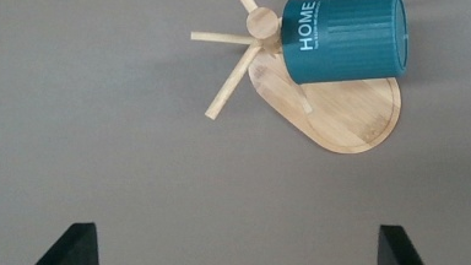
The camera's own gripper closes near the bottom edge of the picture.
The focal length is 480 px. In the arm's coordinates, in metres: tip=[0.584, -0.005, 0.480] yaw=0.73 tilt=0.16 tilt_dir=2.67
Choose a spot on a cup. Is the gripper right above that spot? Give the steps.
Cup: at (347, 37)
Spot straight below the gripper: (282, 141)
Gap right in the picture ≈ 0.064 m
Gap up in the picture ≈ 0.105 m
Picture right, in the arm's axes = (cos(yaw), sin(yaw)) = (cos(0.73), sin(0.73)) = (0.745, 0.667)
Picture up, in the arm's axes = (-sin(yaw), cos(yaw)) = (-0.667, 0.745)
Move = gap right · picture right + gap up · picture up = 0.064 · (0.745, 0.667) + 0.105 · (-0.667, 0.745) = (-0.022, 0.121) m
New position = tip + move = (0.584, -0.005) + (-0.022, 0.121) = (0.562, 0.116) m
Length of the move = √((-0.022)² + 0.121²) = 0.123 m
Lined up (within 0.02 m)? 0.123 ≥ 0.02, so no
